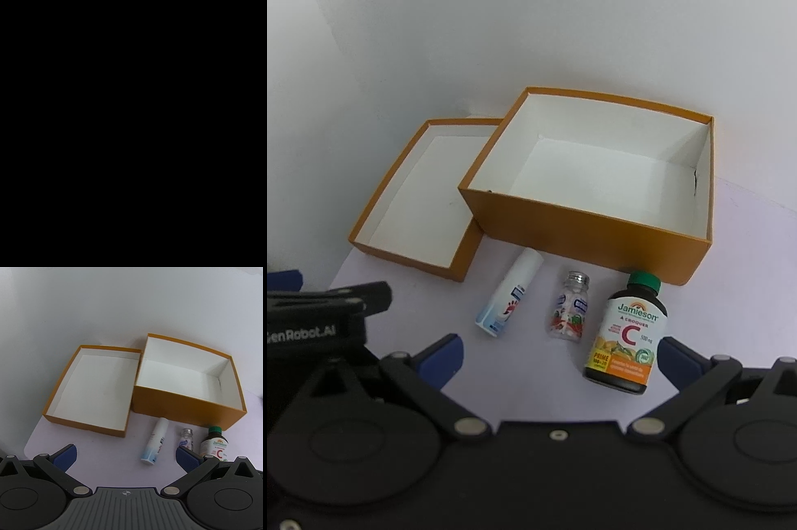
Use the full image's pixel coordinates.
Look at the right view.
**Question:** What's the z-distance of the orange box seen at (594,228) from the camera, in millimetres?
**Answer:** 319 millimetres

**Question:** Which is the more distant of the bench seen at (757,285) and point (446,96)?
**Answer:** Point (446,96)

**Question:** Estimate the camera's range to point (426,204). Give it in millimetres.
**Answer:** 513 millimetres

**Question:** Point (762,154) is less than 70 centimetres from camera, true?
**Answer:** Yes

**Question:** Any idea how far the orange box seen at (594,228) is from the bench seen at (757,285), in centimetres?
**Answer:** 25.7 centimetres

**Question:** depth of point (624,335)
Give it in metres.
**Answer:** 0.300 metres

